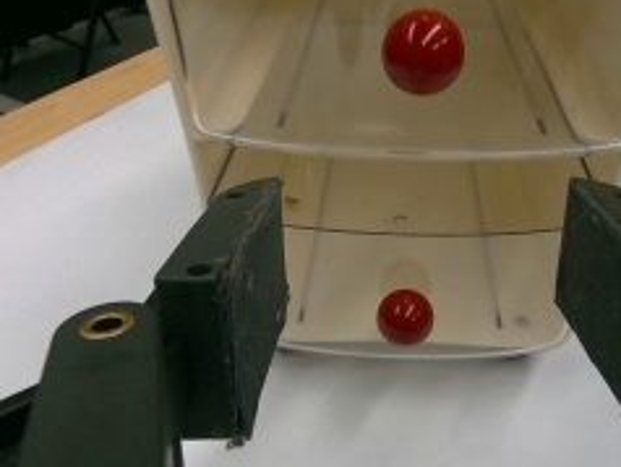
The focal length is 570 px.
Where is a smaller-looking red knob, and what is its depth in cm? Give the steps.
Pixel: (405, 316)
Edge pixels: (404, 290), (404, 345)
Span in pixels = 345 − 290 = 55 px
Real span ≈ 1.6 cm
Distance from the camera = focal length × real span / span in pixels = 570 × 1.6 / 55 = 16.6 cm
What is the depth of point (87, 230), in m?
0.288
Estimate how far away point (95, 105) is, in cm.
42.8
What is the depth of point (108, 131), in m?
0.364
